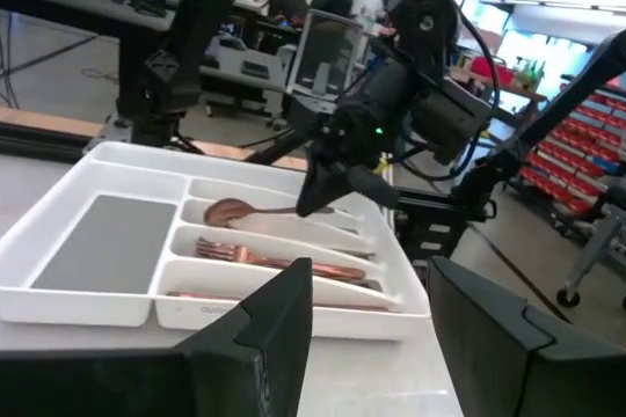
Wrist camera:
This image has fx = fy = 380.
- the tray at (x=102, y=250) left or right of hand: left
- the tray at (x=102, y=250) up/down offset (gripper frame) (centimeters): down: 11.6
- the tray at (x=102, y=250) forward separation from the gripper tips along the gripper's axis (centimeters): 25.7
